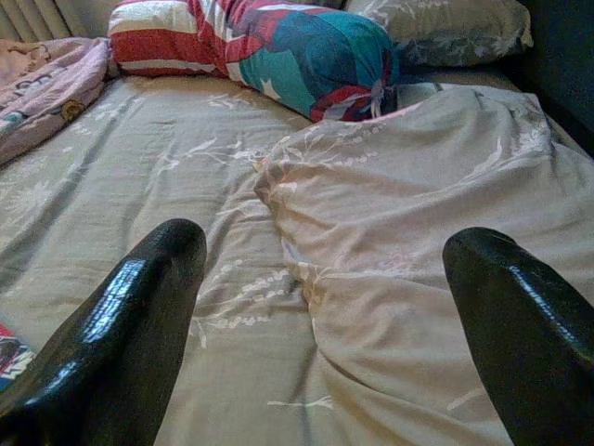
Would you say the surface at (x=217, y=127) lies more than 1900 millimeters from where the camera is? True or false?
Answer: False
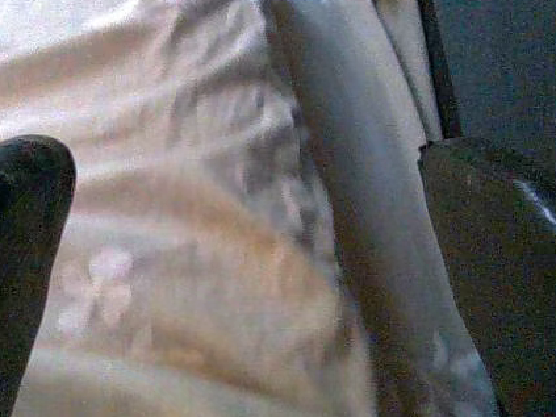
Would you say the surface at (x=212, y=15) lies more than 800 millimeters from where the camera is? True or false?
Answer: False
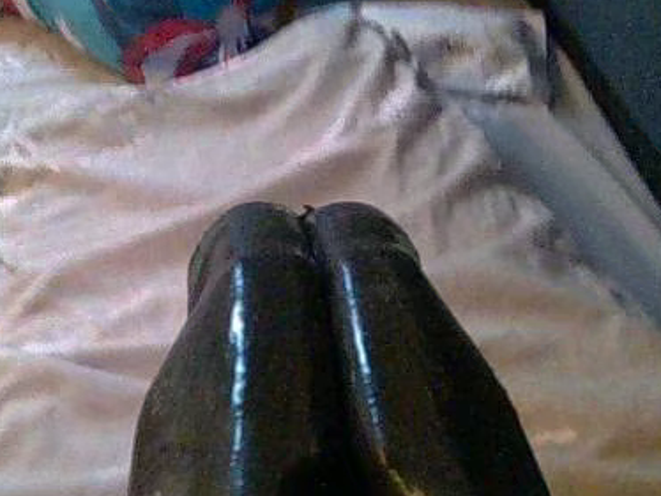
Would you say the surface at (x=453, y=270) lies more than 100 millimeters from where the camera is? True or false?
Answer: True
